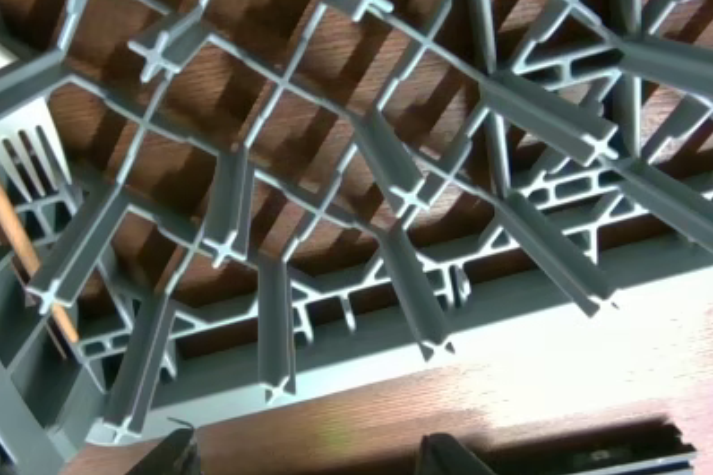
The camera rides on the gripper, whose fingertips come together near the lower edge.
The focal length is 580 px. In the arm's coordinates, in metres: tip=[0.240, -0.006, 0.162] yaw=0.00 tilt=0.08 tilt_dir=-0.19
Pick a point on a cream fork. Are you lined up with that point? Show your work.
Cream fork: at (22, 133)
Where the gripper would land: (280, 158)
Offset right in the picture: about -0.096 m
Offset up in the picture: about 0.018 m
Picture right, in the arm's axes = (cos(yaw), sin(yaw)) = (cos(0.00), sin(0.00)) = (1.000, 0.000)
Picture up, in the arm's axes = (-sin(yaw), cos(yaw)) = (0.000, 1.000)
Move = offset right * picture right + offset up * picture up = -0.096 * (1.000, 0.000) + 0.018 * (0.000, 1.000) = (-0.096, 0.018) m
Goal = tip + move = (0.240, -0.006) + (-0.096, 0.018) = (0.144, 0.012) m
Length of the move = sqrt((-0.096)^2 + 0.018^2) = 0.098 m
Lined up (within 0.02 m)? 0.098 >= 0.02, so no
